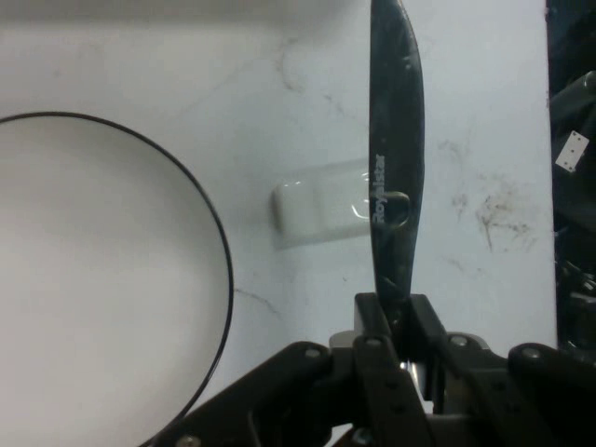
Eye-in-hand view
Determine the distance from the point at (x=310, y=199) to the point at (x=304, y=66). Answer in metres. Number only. 0.080
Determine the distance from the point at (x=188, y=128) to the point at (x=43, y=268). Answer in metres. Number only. 0.108
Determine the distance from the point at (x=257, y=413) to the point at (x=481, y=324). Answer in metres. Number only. 0.234
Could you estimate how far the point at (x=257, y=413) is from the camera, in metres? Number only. 0.110
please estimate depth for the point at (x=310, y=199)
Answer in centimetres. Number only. 30.0
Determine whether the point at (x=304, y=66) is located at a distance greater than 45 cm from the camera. No.
